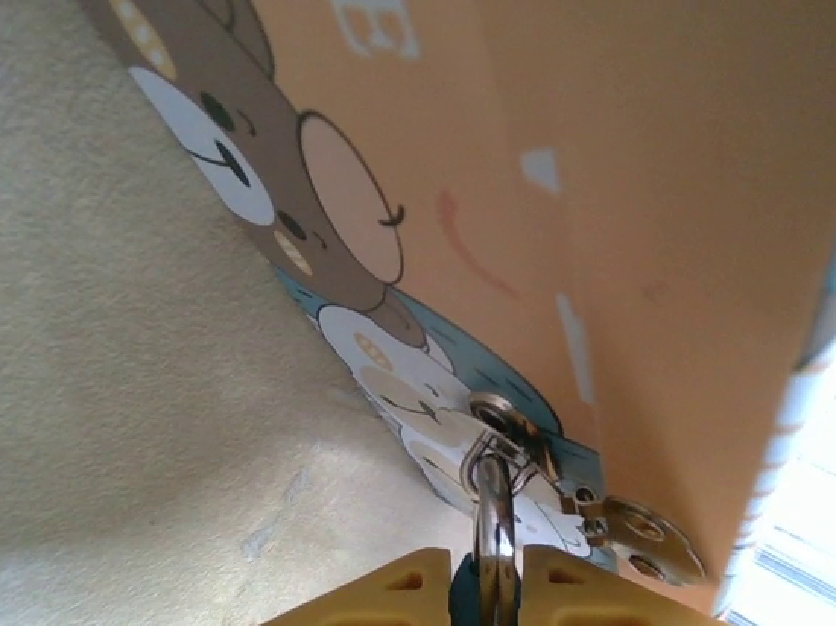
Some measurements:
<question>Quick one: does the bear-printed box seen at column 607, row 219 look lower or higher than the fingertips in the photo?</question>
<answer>Higher.</answer>
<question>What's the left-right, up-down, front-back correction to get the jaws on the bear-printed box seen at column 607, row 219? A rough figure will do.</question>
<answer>Right by 9 millimetres; up by 62 millimetres; back by 23 millimetres.</answer>
